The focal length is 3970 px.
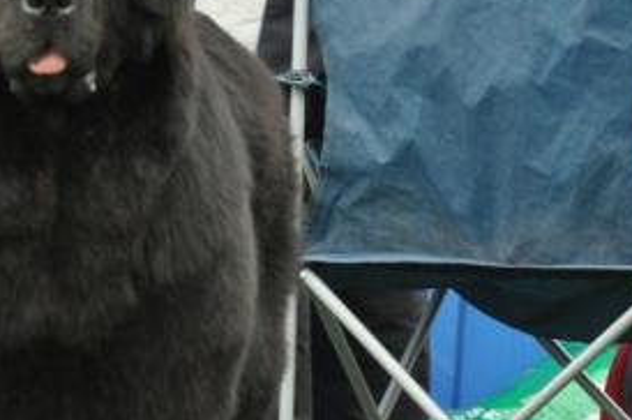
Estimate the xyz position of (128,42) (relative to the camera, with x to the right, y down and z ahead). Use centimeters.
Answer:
(-24, -21, 506)

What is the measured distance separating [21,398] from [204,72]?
2.03ft

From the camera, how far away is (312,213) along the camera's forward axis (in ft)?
23.7

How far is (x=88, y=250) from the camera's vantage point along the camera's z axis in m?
5.01

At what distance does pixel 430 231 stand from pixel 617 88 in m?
0.43

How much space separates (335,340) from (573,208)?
0.48 metres

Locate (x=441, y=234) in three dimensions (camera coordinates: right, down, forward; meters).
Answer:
(0.23, 0.04, 7.15)

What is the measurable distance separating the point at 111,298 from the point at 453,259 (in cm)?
202

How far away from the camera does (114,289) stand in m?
5.00

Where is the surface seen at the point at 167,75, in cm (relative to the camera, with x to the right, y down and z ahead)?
(-19, -17, 513)

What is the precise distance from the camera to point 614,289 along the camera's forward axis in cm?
693

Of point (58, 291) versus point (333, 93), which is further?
point (333, 93)

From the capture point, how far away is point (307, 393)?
24.9 ft

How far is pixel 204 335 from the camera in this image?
513cm

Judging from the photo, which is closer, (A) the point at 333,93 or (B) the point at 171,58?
(B) the point at 171,58

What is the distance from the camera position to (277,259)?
6.05 metres

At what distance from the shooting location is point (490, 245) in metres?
7.10

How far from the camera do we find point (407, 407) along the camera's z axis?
8.08 meters

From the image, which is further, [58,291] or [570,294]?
[570,294]

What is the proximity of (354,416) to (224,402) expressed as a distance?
2.80 metres

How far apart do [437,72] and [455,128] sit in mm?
108
